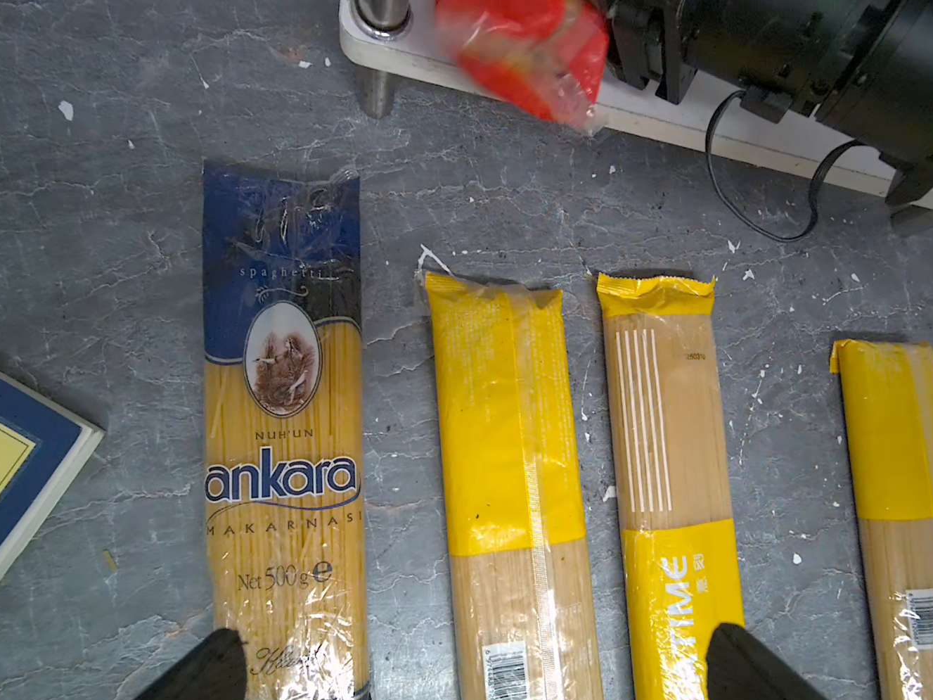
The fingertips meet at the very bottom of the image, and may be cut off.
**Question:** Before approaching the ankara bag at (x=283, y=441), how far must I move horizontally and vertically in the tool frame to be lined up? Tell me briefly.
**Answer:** Move the gripper 9.6 centimeters left and 4.1 centimeters down.

